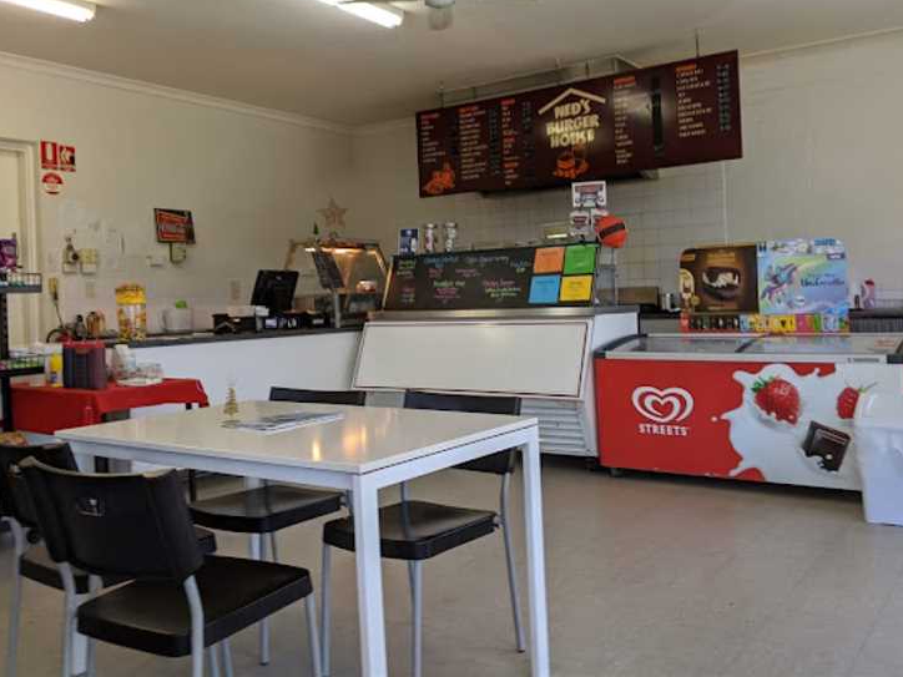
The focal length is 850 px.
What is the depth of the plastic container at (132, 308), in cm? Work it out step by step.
Opposite edges: (129, 283), (132, 340)
Real size ≈ 33.6 cm
Size in the image = √((132 − 129)² + (340 − 283)²) = 57 px
Depth = focal length × real size / size in the image = 850 × 33.6 / 57 = 501.1 cm
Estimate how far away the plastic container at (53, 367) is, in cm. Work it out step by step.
Opposite edges: (54, 343), (54, 385)
Real size ≈ 21.0 cm
Size in the image = 385 − 343 = 42 px
Depth = focal length × real size / size in the image = 850 × 21.0 / 42 = 425.0 cm
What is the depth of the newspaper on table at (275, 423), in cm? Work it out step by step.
Opposite edges: (227, 429), (341, 414)
Real size ≈ 36.7 cm
Size in the image = √((341 − 227)² + (429 − 414)²) = 115 px
Depth = focal length × real size / size in the image = 850 × 36.7 / 115 = 271.3 cm
